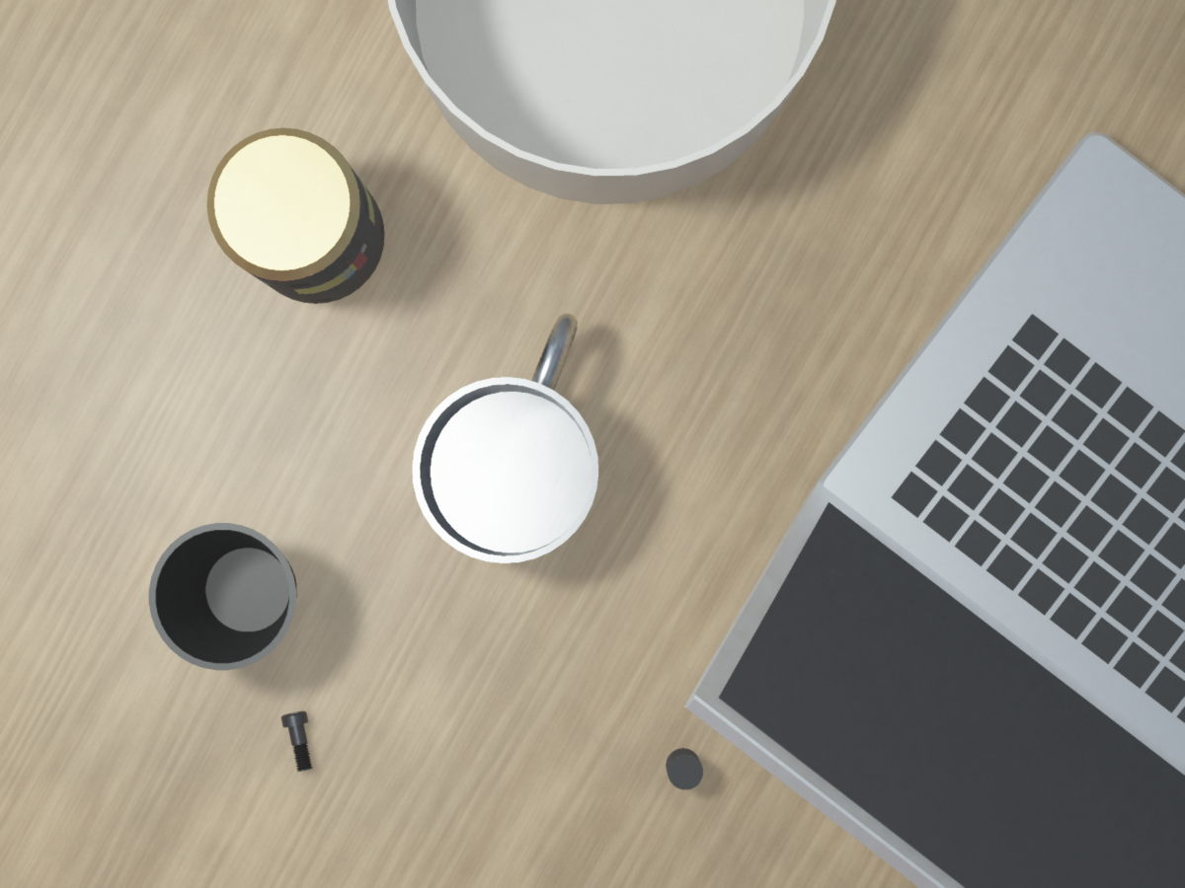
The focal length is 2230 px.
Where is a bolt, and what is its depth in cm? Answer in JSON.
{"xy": [298, 738], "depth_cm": 106.1}
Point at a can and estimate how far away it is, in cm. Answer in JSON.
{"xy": [295, 215], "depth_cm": 95.5}
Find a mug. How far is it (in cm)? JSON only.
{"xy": [509, 462], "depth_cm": 107.0}
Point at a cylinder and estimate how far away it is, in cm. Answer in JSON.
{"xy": [684, 769], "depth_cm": 104.5}
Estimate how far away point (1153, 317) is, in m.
1.064
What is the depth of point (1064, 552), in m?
1.060
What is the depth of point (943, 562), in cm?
106.1
